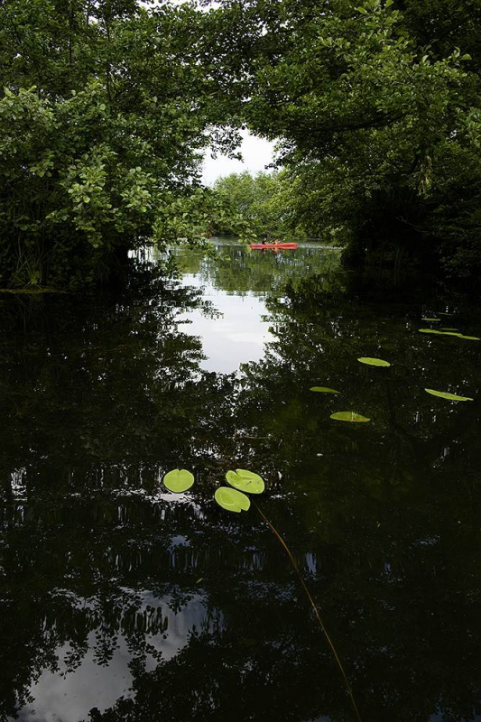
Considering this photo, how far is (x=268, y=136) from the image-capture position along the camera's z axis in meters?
8.38

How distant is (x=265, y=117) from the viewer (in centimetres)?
722

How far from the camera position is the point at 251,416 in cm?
313

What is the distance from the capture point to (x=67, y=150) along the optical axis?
560cm

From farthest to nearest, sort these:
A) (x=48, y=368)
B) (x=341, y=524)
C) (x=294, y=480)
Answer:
(x=48, y=368) > (x=294, y=480) > (x=341, y=524)

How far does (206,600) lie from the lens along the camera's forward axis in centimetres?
151

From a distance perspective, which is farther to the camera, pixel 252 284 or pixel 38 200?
pixel 252 284

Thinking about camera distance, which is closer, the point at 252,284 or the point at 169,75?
the point at 169,75

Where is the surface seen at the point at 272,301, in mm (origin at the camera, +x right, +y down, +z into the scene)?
(653, -1222, 8398)

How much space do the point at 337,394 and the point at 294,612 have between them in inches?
90.5

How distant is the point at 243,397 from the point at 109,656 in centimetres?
233

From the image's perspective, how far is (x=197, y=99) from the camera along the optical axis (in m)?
6.71

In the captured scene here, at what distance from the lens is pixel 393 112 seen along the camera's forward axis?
689 centimetres

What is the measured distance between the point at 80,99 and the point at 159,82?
1.96 metres

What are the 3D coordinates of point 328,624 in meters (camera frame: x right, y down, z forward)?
(0.31, 0.92, 1.41)

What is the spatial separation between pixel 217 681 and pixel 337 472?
4.43 feet

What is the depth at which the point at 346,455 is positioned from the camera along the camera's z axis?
101 inches

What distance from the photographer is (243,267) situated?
55.5 feet

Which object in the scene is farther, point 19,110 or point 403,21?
point 403,21

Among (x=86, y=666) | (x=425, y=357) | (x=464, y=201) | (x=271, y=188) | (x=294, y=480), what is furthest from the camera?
(x=271, y=188)

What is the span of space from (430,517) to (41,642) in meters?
1.72

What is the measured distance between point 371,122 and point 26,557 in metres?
8.64

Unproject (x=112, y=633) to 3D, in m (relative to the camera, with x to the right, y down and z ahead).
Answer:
(-0.43, 0.91, 1.36)
